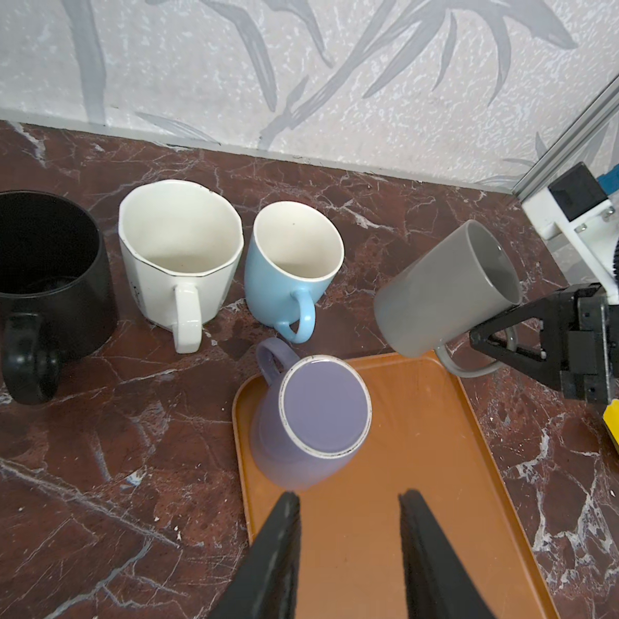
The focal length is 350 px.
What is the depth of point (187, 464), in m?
0.285
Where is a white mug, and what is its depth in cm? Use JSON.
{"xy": [181, 224], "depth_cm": 29.6}
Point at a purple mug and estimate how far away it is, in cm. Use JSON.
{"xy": [312, 418], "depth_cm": 25.4}
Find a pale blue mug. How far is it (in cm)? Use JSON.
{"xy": [295, 248], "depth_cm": 35.5}
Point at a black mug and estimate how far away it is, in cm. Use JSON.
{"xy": [21, 244], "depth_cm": 26.0}
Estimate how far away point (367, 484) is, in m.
0.333
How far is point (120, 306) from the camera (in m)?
0.322
